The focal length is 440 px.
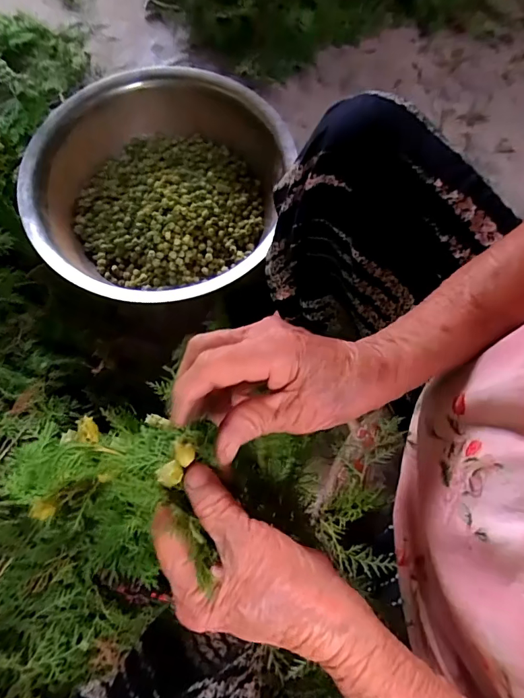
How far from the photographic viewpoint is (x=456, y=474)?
277mm

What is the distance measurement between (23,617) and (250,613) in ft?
1.707

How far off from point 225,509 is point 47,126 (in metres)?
0.749

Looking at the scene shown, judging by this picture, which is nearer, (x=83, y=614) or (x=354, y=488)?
(x=354, y=488)

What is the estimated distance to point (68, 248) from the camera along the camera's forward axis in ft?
2.420

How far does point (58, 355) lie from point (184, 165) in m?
0.415

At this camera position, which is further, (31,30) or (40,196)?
(31,30)

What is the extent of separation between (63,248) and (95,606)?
0.549 meters

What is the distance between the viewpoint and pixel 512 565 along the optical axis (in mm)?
228

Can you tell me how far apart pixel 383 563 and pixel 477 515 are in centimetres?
15.1

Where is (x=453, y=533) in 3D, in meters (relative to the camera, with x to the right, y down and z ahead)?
(0.112, 0.108, 0.264)

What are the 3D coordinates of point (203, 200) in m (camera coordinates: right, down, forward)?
(-0.107, -0.269, 0.781)

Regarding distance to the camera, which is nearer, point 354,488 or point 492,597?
point 492,597

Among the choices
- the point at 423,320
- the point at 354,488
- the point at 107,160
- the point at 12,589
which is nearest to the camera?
the point at 423,320

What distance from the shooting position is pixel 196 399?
0.242 metres

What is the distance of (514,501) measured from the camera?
23.9 cm

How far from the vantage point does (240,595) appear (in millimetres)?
224

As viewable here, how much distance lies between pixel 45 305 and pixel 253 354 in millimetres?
623

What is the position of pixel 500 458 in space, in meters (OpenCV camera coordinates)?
(0.134, 0.061, 0.252)

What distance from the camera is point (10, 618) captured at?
0.576 m

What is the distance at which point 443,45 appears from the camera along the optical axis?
979 millimetres

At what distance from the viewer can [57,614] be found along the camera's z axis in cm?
59.9

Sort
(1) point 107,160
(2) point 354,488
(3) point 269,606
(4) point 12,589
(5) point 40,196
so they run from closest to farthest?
(3) point 269,606, (2) point 354,488, (4) point 12,589, (5) point 40,196, (1) point 107,160
